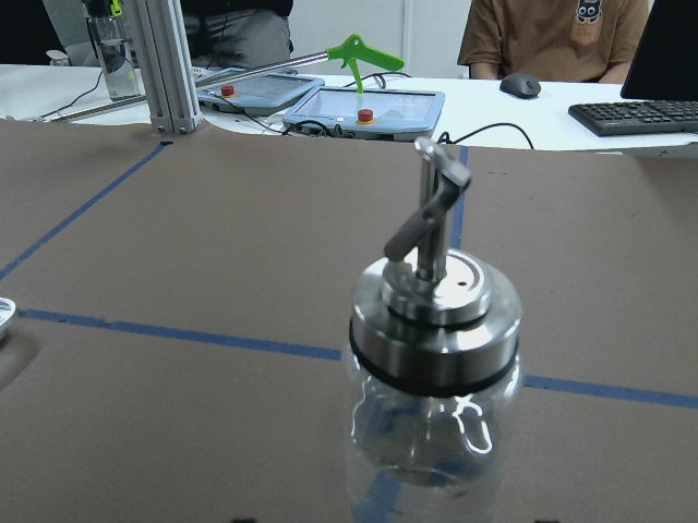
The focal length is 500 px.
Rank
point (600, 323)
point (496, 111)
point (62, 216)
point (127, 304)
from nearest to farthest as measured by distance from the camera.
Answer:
point (600, 323) < point (127, 304) < point (62, 216) < point (496, 111)

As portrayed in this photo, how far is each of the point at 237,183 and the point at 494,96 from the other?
2.541ft

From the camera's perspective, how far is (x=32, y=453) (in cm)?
29.9

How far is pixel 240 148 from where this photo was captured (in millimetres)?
674

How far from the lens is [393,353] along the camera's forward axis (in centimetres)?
14.0

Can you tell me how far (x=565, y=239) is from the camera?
0.480 m

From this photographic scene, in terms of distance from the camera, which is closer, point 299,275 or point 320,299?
point 320,299

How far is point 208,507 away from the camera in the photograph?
271mm

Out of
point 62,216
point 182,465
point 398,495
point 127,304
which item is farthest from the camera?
point 62,216

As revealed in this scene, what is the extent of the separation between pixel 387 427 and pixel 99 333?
30.5 cm

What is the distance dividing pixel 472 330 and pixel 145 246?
1.360ft

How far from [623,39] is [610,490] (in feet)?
4.810

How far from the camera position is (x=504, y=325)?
14.2cm

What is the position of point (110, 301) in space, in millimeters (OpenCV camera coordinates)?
(-197, 34, 415)

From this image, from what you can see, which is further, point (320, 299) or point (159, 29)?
point (159, 29)

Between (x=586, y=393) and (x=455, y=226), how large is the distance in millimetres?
218

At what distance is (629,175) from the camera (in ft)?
1.925

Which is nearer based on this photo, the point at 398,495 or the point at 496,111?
the point at 398,495

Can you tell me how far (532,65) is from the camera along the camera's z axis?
1474 millimetres

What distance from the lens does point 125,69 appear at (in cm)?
116.3

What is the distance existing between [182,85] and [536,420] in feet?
1.943

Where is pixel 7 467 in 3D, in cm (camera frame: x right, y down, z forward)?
(-19.9, 12.1, 29.1)

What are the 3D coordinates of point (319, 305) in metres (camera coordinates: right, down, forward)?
(-0.025, 0.037, 0.407)
